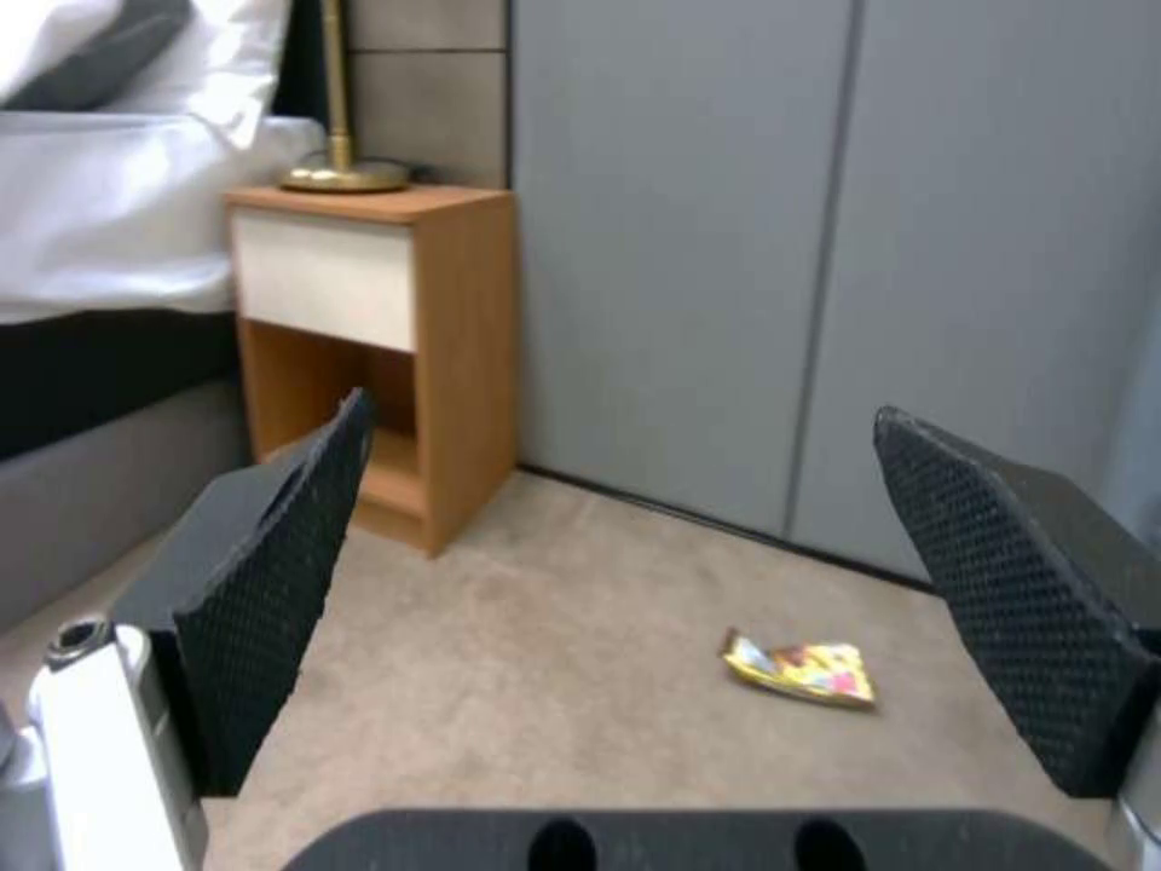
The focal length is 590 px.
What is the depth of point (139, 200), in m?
0.87
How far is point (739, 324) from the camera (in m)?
1.01
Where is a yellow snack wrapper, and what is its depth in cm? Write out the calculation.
Location: (803, 670)
Edge pixels: (723, 659), (867, 677)
Apparent size = √((867 - 723)² + (677 - 659)²) = 145 px
Physical size ≈ 19.2 cm
Distance from the camera = focal length × physical size / apparent size = 590 × 19.2 / 145 = 78.1 cm
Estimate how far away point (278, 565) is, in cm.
8.8
